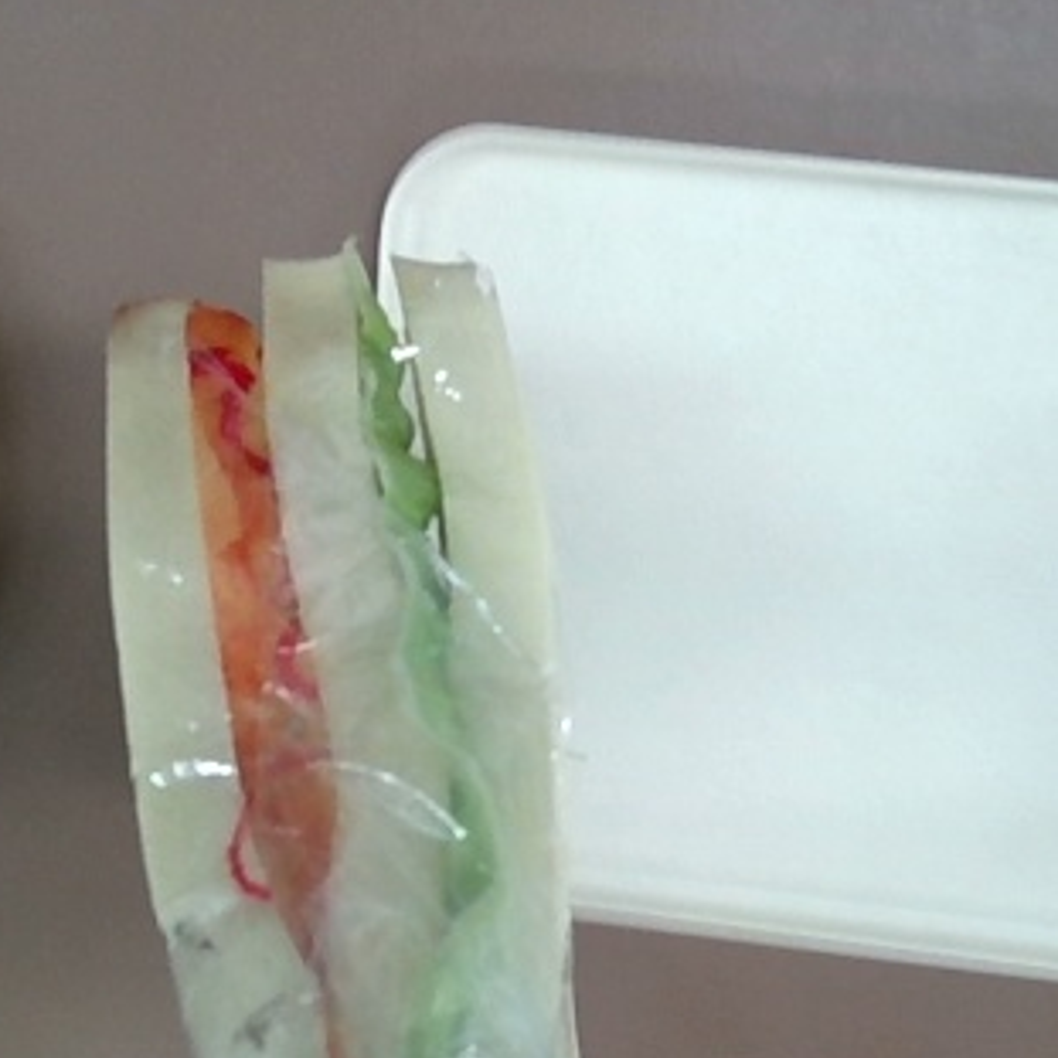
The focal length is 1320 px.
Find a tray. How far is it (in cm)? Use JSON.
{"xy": [1042, 546], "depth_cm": 42.3}
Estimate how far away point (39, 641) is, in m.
0.478
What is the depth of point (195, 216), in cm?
42.1
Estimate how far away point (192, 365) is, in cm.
14.9
